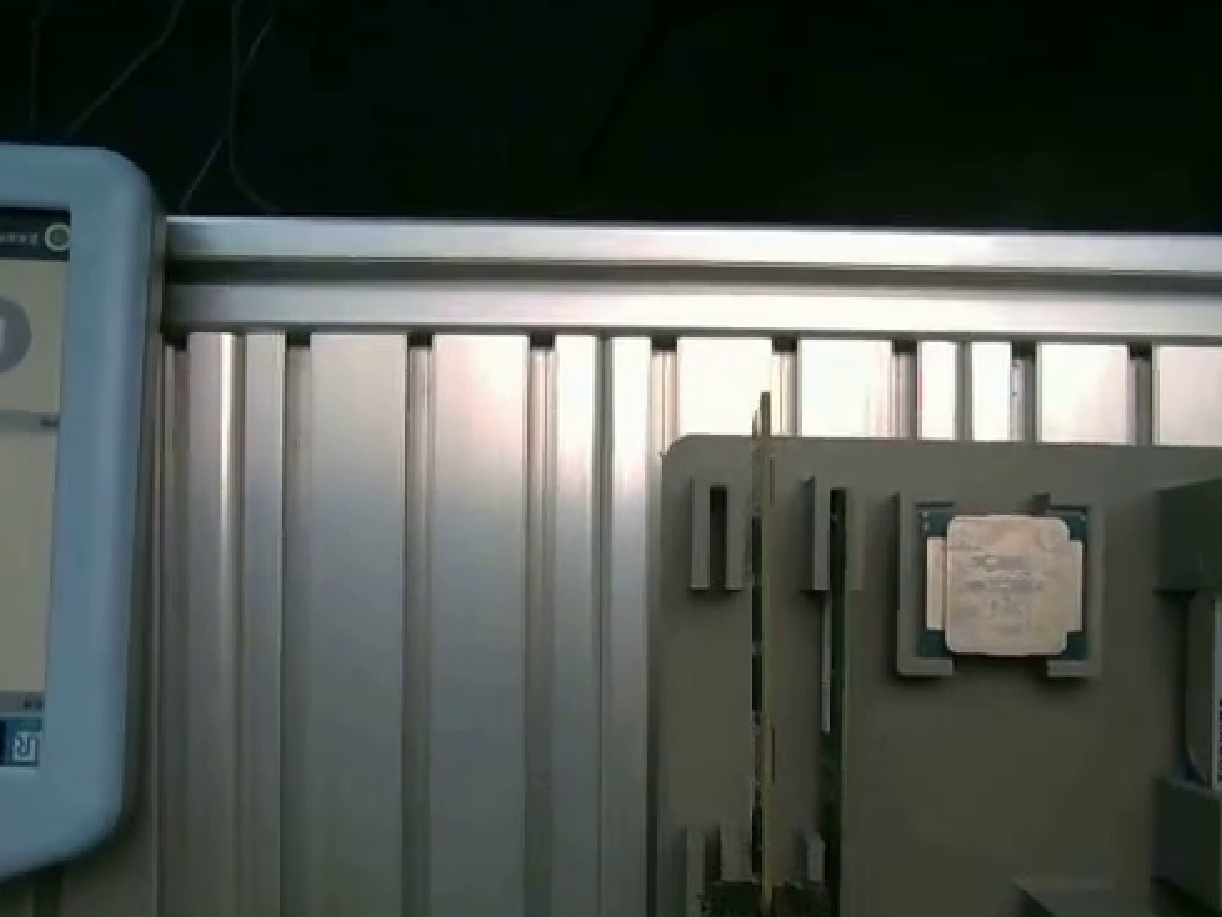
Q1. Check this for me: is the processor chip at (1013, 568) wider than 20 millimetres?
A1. yes

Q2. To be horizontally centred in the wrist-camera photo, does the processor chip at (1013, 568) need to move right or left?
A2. left

